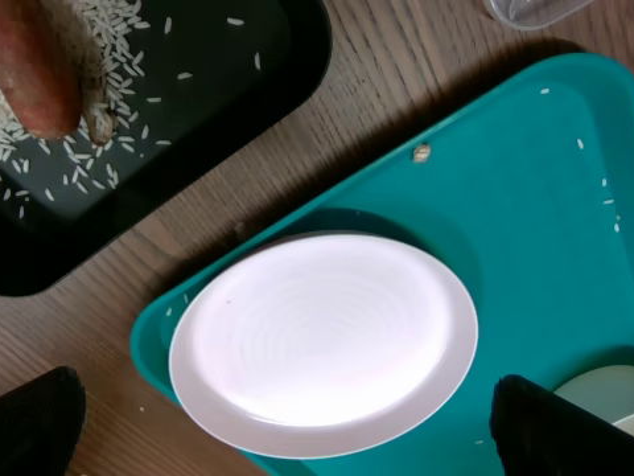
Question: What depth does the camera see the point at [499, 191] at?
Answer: Estimated at 0.243 m.

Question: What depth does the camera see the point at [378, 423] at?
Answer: Estimated at 0.310 m.

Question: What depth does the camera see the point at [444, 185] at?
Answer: Estimated at 0.235 m.

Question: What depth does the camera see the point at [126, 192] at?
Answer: Estimated at 0.201 m.

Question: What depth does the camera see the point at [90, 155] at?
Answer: Estimated at 0.194 m.

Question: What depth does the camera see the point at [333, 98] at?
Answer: Estimated at 0.206 m.

